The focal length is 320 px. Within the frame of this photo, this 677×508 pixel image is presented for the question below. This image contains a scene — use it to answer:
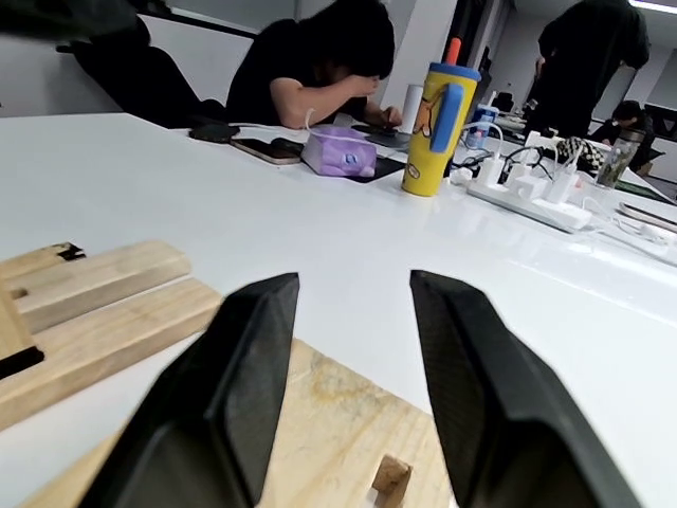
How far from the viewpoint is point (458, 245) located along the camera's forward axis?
0.43 meters

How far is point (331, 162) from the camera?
1.958ft

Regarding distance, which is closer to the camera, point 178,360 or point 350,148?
point 178,360

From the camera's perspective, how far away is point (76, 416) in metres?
0.16

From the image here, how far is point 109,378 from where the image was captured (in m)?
0.18

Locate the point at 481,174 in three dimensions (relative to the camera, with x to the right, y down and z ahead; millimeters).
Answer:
(288, -198, 669)

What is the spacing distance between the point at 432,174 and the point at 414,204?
0.271 ft

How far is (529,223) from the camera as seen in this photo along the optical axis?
577 mm

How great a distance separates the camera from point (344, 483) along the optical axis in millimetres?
131

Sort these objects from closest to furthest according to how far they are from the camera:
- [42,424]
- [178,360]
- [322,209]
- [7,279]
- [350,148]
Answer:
[178,360], [42,424], [7,279], [322,209], [350,148]

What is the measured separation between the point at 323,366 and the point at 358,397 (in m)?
0.03

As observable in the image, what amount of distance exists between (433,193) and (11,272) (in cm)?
58.5

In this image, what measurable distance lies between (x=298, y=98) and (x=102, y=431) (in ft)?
3.14

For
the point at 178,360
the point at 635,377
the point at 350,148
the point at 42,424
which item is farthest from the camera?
the point at 350,148

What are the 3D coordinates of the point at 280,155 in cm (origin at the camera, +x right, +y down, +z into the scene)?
(-12.1, -22.1, 62.2)

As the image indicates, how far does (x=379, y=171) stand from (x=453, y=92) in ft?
0.77

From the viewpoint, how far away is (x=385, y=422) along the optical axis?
157mm

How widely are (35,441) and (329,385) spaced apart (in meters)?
0.14

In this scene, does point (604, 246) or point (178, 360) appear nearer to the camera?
point (178, 360)

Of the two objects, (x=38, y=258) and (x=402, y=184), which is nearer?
(x=38, y=258)

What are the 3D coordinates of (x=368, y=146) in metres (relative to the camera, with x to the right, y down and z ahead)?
(0.049, -0.238, 0.623)

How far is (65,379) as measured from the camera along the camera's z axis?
160 mm

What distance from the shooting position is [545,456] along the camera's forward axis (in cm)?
4.9
